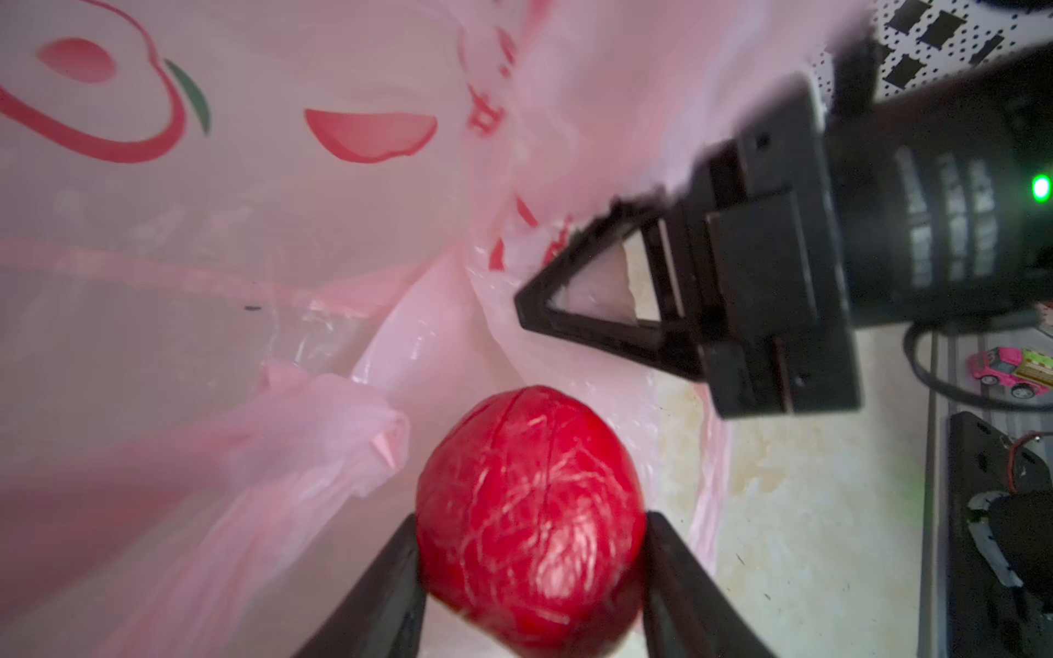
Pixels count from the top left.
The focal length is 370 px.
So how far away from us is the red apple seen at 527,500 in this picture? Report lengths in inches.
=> approx. 2.9in
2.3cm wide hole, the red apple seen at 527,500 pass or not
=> no
